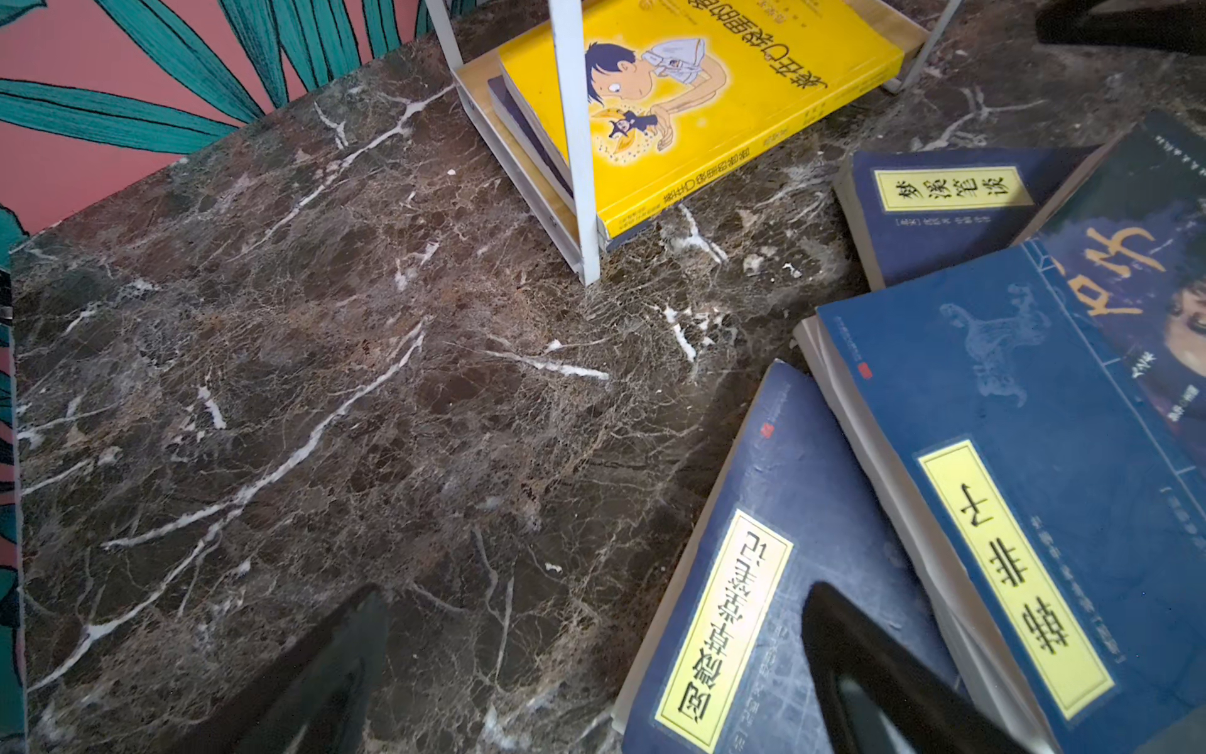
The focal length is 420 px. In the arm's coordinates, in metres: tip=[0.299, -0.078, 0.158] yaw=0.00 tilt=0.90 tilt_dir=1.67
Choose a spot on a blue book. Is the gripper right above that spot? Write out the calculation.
Blue book: pixel (793, 527)
Going straight down, the gripper lands at: (618, 585)
Gap right in the picture: about 0.087 m
Gap up in the picture: about 0.025 m
Picture right, in the arm's axes = (cos(yaw), sin(yaw)) = (cos(0.00), sin(0.00)) = (1.000, 0.000)
Picture up, in the arm's axes = (-sin(yaw), cos(yaw)) = (0.000, 1.000)
Move = gap right * picture right + gap up * picture up = 0.087 * (1.000, 0.000) + 0.025 * (0.000, 1.000) = (0.087, 0.025) m
New position = tip + move = (0.299, -0.078) + (0.087, 0.025) = (0.386, -0.053) m
Length of the move = sqrt(0.087^2 + 0.025^2) = 0.091 m
Lined up (within 0.02 m)? 0.091 >= 0.02, so no
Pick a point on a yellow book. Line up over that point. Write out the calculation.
Yellow book: pixel (710, 76)
Going straight down, the gripper lands at: (618, 585)
Gap right in the picture: about 0.069 m
Gap up in the picture: about 0.267 m
Picture right, in the arm's axes = (cos(yaw), sin(yaw)) = (cos(0.00), sin(0.00)) = (1.000, 0.000)
Picture up, in the arm's axes = (-sin(yaw), cos(yaw)) = (0.000, 1.000)
Move = gap right * picture right + gap up * picture up = 0.069 * (1.000, 0.000) + 0.267 * (0.000, 1.000) = (0.069, 0.267) m
New position = tip + move = (0.299, -0.078) + (0.069, 0.267) = (0.368, 0.189) m
Length of the move = sqrt(0.069^2 + 0.267^2) = 0.276 m
Already lined up (within 0.02 m)? 0.276 >= 0.02, so no
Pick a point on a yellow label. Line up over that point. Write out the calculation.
Yellow label: pixel (1057, 645)
Going straight down, the gripper lands at: (618, 585)
Gap right in the picture: about 0.172 m
Gap up in the picture: about -0.018 m
Picture right, in the arm's axes = (cos(yaw), sin(yaw)) = (cos(0.00), sin(0.00)) = (1.000, 0.000)
Picture up, in the arm's axes = (-sin(yaw), cos(yaw)) = (0.000, 1.000)
Move = gap right * picture right + gap up * picture up = 0.172 * (1.000, 0.000) + (-0.018) * (0.000, 1.000) = (0.172, -0.018) m
New position = tip + move = (0.299, -0.078) + (0.172, -0.018) = (0.471, -0.096) m
Length of the move = sqrt(0.172^2 + (-0.018)^2) = 0.173 m
Already lined up (within 0.02 m)? 0.173 >= 0.02, so no
